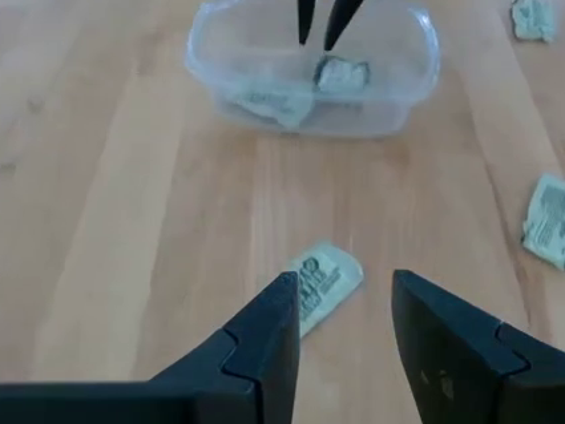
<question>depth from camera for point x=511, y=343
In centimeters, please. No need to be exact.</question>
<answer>7cm</answer>
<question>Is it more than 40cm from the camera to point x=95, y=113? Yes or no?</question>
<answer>no</answer>
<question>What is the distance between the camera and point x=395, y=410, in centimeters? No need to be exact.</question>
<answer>18cm</answer>
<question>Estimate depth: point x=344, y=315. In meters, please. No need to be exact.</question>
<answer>0.20m</answer>
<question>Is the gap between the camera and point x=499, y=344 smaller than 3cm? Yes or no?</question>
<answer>no</answer>
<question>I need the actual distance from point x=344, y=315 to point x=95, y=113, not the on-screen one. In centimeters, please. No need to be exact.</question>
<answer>20cm</answer>
